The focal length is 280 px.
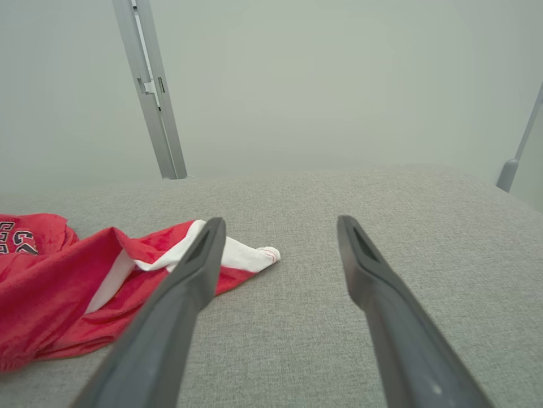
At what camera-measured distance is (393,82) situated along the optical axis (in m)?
0.68

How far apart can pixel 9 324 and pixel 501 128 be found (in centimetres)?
102.6

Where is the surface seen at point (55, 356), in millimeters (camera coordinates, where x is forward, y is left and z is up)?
(201, 160, -112)

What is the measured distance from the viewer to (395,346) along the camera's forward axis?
0.06 meters

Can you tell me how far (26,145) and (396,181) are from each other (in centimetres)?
91.8

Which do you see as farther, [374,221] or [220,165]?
[220,165]

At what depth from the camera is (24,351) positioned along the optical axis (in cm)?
18.6

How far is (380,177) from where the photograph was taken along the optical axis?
44.6 cm

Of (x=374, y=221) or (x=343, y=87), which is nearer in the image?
(x=374, y=221)

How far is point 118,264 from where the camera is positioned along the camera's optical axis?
22.4cm

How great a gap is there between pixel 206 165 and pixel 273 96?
0.27 meters

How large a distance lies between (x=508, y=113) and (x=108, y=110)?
1044mm

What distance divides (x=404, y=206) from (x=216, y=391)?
0.30 metres

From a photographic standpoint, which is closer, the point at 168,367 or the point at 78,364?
the point at 168,367

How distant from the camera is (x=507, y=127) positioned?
747 millimetres

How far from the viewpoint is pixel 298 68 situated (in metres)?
0.66

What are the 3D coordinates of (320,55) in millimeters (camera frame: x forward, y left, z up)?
(650, -115, 345)

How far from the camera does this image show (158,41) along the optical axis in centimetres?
62.7

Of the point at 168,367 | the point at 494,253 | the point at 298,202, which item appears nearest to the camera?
the point at 168,367

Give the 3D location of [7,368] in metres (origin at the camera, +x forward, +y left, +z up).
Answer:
(0.186, 0.185, -0.115)

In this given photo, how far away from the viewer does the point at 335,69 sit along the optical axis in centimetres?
66.7

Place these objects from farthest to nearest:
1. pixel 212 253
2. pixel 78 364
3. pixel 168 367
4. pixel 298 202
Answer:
pixel 298 202 → pixel 78 364 → pixel 212 253 → pixel 168 367

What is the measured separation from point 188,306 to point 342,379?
0.16m
